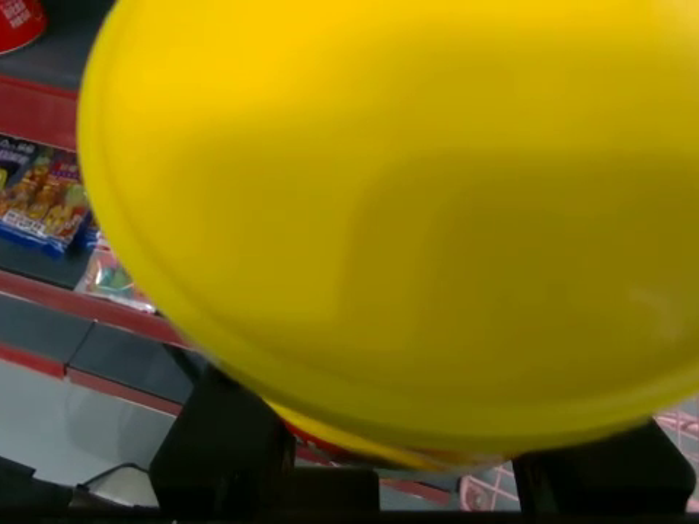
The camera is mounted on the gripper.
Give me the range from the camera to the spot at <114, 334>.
1.08 m
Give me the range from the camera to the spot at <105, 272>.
0.68 m
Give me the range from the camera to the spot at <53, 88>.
0.30 m
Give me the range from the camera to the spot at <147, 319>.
0.68 m
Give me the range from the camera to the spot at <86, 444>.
1.03 m
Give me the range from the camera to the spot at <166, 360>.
1.05 m
